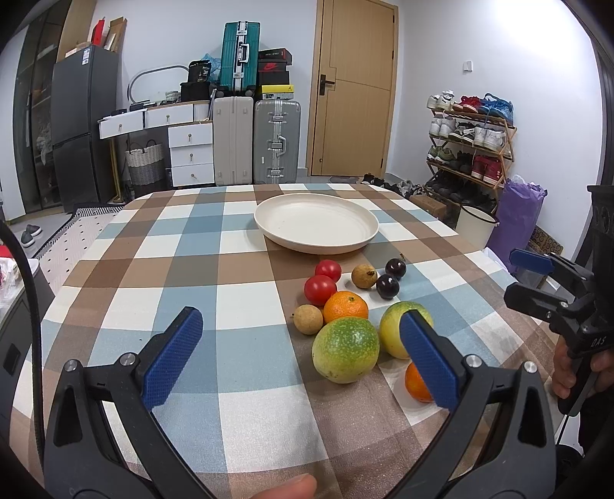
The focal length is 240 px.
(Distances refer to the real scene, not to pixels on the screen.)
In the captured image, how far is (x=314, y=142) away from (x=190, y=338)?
2258mm

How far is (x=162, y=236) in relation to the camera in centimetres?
32.8

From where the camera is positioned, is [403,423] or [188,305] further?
[188,305]

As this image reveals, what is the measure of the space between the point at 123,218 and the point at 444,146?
74.89 inches

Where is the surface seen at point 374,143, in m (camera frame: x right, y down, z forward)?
(0.776, -1.015, 2.231)

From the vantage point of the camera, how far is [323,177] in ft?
7.408

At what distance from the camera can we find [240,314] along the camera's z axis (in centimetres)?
21.8

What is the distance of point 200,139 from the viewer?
1464 millimetres

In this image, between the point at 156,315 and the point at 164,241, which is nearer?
the point at 156,315

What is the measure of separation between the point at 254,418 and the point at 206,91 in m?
1.848

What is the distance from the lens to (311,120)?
6.564ft

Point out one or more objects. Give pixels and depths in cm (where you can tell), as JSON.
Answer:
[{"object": "cream plate", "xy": [276, 218], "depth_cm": 39.0}, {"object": "shoe rack", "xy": [469, 138], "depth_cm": 108.4}, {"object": "green-yellow fruit", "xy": [399, 326]}]

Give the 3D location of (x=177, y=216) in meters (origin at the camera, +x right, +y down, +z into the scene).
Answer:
(-0.225, -0.045, 0.391)

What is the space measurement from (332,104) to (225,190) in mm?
1904

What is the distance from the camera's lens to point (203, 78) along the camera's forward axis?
128.6cm

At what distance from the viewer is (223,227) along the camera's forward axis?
1.209ft

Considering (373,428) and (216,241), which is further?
(216,241)

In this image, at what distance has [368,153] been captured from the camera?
2278 millimetres
